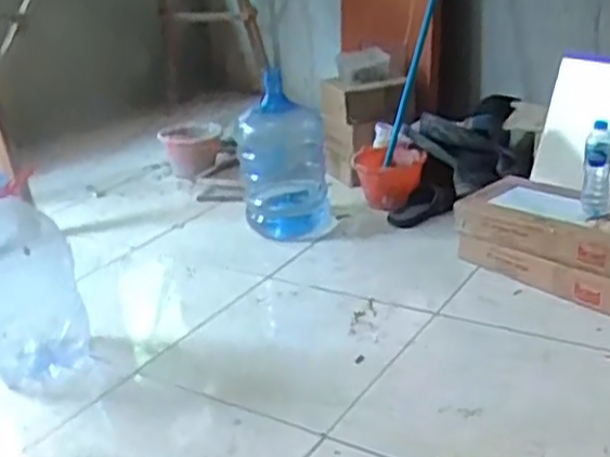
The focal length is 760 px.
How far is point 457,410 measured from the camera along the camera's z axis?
4.470ft

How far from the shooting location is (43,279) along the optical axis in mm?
1535

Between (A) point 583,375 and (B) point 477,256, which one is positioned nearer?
(A) point 583,375

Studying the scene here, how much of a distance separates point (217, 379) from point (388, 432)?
1.215 ft

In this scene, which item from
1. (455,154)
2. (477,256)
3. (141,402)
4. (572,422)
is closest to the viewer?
(572,422)

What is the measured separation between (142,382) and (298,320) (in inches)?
15.15

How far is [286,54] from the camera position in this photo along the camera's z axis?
2866mm

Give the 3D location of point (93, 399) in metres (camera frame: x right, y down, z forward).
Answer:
(-0.439, 0.355, 1.590)

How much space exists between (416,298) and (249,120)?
0.689 m

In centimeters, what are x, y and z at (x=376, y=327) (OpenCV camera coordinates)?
(15.4, 21.3, 162.7)

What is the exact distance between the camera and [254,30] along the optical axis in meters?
2.882

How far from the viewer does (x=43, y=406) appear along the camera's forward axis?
1587 millimetres

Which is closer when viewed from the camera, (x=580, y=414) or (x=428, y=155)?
(x=580, y=414)

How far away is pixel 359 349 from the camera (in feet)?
5.182

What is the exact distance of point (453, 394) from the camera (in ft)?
4.616

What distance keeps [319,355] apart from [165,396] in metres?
0.322

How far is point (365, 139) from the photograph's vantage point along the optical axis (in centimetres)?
213.8

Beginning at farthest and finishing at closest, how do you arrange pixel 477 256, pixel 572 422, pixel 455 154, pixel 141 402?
pixel 455 154 > pixel 477 256 > pixel 141 402 > pixel 572 422

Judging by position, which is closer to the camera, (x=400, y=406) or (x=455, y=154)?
(x=400, y=406)

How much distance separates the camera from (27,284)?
1530 millimetres

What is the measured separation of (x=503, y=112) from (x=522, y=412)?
880mm

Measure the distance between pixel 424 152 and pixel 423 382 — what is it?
2.787 feet

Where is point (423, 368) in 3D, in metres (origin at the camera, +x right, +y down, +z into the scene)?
(0.231, 0.275, 1.481)
